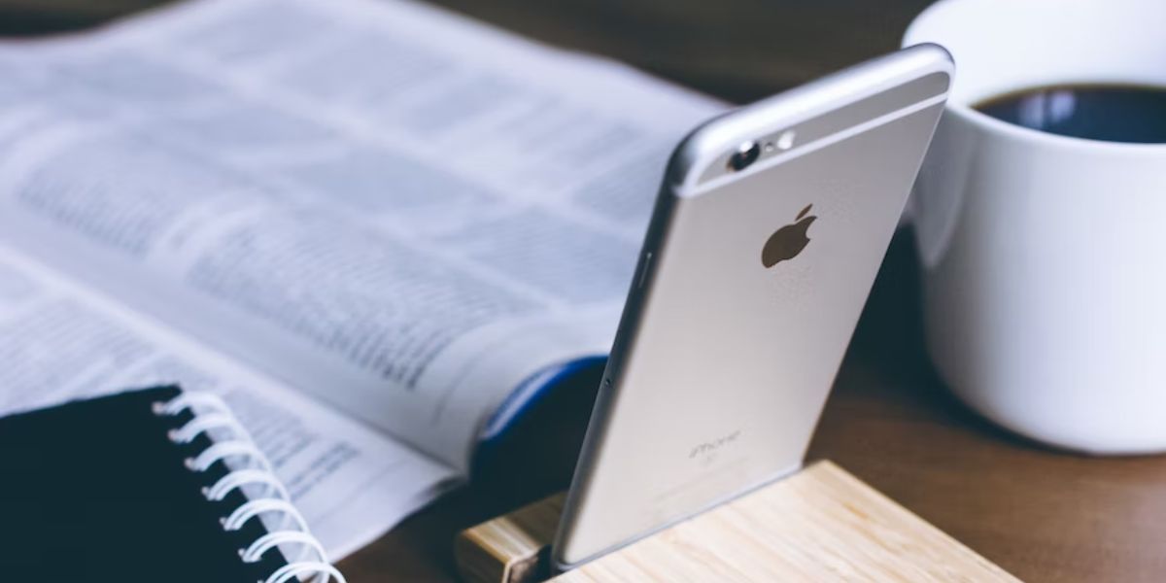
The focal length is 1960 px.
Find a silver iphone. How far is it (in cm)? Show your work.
Position in the image: (748, 297)
Edges: (566, 566), (906, 49)
Size in the image = √((906 − 566)² + (566 − 49)²) = 619 px
Physical size ≈ 13.6 cm
Distance from the camera = focal length × physical size ÷ size in the image = 1960 × 13.6 ÷ 619 = 43.1 cm
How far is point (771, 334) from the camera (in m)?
0.450
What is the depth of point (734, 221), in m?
0.406
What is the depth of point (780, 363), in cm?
46.4
